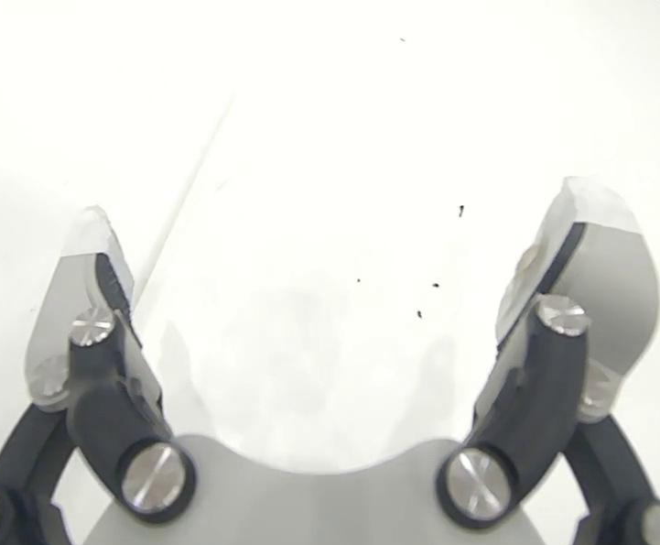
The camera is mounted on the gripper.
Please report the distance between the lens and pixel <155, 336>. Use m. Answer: 0.193
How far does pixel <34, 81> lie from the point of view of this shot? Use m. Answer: 0.218
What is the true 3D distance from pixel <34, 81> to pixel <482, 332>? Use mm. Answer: 275
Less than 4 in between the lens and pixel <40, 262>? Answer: no
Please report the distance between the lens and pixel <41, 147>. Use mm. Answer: 207
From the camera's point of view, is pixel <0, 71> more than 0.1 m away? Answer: yes
